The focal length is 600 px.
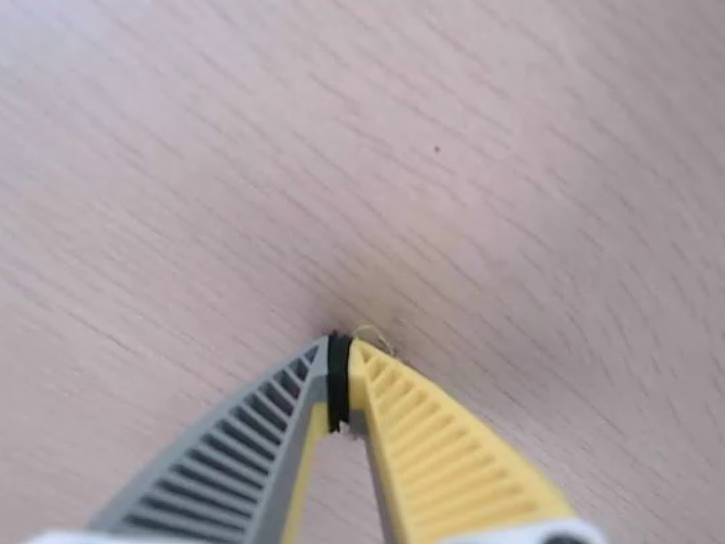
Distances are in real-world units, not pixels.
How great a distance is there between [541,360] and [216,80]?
8.2cm

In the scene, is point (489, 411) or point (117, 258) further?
point (489, 411)

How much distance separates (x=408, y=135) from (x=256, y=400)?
50mm

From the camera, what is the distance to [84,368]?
0.403ft

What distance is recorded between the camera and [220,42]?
8.8 centimetres

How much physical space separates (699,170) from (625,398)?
0.053 meters

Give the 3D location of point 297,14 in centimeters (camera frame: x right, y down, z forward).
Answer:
(-0.9, -3.7, 8.7)

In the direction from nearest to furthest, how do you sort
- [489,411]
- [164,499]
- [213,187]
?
[164,499] → [213,187] → [489,411]

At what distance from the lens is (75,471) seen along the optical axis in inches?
5.51

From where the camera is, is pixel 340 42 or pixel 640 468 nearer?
pixel 340 42

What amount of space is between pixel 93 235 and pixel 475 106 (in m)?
0.068

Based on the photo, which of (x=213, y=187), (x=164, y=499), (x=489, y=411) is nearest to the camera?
(x=164, y=499)

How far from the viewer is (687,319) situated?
119 millimetres

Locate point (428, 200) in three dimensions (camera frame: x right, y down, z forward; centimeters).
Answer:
(1.1, -1.2, 10.4)

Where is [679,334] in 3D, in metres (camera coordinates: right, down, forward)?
(0.063, 0.012, 0.121)

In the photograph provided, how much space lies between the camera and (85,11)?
3.38 inches

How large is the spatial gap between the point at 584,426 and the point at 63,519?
0.413ft

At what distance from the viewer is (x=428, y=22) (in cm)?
8.8

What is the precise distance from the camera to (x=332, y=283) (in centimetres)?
11.3

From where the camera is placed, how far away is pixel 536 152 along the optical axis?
0.099 meters

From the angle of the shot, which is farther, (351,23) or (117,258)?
(117,258)

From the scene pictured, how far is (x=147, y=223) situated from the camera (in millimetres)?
105
